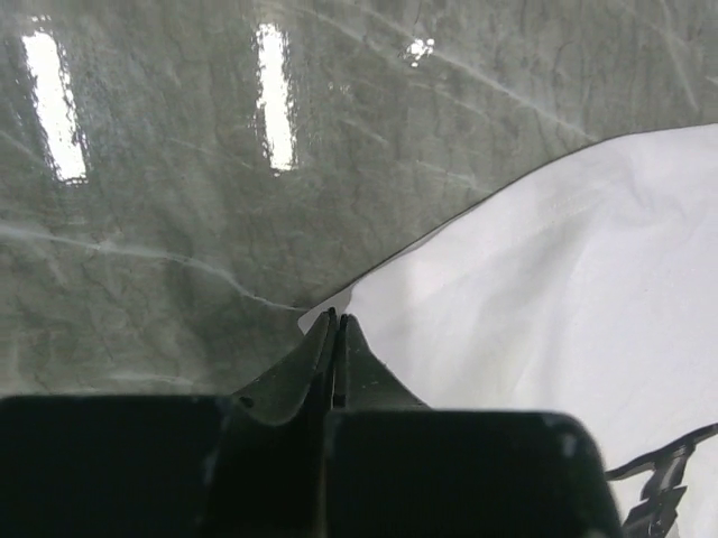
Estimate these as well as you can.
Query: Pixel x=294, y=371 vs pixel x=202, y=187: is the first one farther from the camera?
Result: no
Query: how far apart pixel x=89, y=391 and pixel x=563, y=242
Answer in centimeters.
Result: 20.0
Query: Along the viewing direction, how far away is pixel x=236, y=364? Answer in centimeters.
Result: 16.3
